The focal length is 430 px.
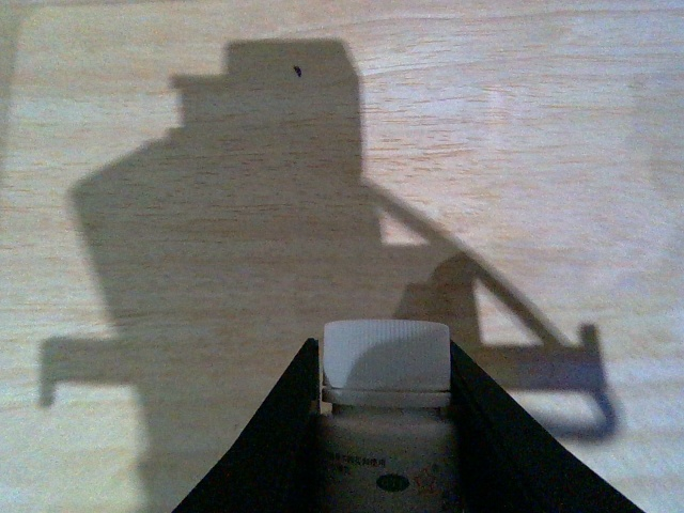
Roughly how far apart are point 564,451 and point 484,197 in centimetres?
9.0

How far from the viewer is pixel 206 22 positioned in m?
0.156

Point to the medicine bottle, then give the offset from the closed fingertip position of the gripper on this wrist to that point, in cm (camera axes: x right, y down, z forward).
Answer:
(386, 426), offset (0.0, 0.7, -2.5)

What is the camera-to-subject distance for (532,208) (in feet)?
0.454

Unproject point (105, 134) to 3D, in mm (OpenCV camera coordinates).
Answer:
(-84, -45, 149)

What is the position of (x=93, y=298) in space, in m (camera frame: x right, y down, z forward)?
(-0.082, 0.012, 0.139)

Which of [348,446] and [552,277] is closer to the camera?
[348,446]

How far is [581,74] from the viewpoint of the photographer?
0.480 ft

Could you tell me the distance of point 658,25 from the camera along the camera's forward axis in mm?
149

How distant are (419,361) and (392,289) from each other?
0.055 m

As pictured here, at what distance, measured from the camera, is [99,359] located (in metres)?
0.135

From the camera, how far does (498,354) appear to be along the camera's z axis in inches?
5.13

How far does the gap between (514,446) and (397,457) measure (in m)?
0.020

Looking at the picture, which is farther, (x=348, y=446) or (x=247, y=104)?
(x=247, y=104)

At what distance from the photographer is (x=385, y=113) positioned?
14.7 cm

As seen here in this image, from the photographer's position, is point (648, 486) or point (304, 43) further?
point (304, 43)

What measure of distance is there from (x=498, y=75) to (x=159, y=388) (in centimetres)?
15.4

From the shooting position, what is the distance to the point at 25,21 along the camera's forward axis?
159 mm
